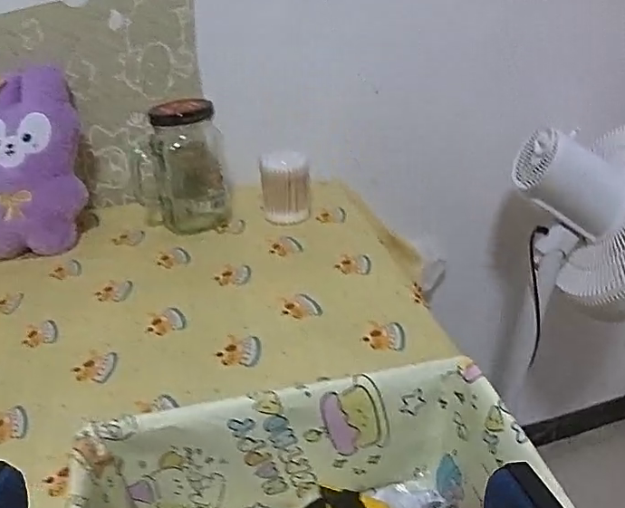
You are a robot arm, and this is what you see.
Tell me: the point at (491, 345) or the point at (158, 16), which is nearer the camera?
the point at (158, 16)
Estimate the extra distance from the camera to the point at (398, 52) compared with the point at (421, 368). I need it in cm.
about 43.5 cm
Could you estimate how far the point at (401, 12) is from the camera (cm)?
about 67.5 cm
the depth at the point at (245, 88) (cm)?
about 67.7 cm
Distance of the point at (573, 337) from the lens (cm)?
about 106.2 cm
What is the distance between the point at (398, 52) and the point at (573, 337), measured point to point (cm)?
about 70.5 cm
